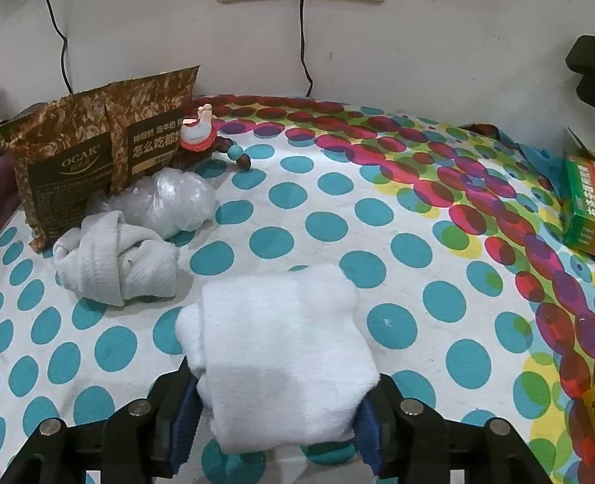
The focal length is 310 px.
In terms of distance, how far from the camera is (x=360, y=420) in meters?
0.08

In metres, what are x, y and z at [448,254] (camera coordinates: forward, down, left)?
(0.165, 0.006, -0.086)

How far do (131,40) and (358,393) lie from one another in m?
0.45

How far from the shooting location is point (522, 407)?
0.10 meters

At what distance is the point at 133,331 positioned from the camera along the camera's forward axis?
0.13 meters

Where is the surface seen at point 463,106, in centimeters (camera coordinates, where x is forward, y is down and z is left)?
(27.4, -14.3, -17.5)

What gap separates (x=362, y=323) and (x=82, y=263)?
0.437 ft

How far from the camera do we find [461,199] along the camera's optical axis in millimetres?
200

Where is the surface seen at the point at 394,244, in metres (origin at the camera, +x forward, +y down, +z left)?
(0.171, 0.001, -0.055)

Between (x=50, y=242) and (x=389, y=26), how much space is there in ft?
1.13

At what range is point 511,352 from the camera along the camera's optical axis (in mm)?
121

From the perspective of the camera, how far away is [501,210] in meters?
0.19

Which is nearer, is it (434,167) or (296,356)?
(296,356)

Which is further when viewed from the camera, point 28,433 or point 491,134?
point 491,134

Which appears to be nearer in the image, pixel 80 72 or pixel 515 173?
pixel 515 173

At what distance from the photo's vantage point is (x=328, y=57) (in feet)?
0.93

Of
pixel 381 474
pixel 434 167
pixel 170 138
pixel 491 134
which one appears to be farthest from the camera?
pixel 491 134

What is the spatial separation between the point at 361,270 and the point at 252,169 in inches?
4.46

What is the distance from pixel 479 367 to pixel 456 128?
0.828 ft

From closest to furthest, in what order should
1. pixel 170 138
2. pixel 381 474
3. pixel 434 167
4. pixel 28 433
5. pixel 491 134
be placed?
1. pixel 381 474
2. pixel 28 433
3. pixel 170 138
4. pixel 434 167
5. pixel 491 134

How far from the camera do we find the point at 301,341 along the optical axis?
91 millimetres

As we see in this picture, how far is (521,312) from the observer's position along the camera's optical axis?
0.447 ft

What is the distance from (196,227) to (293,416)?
0.395 feet
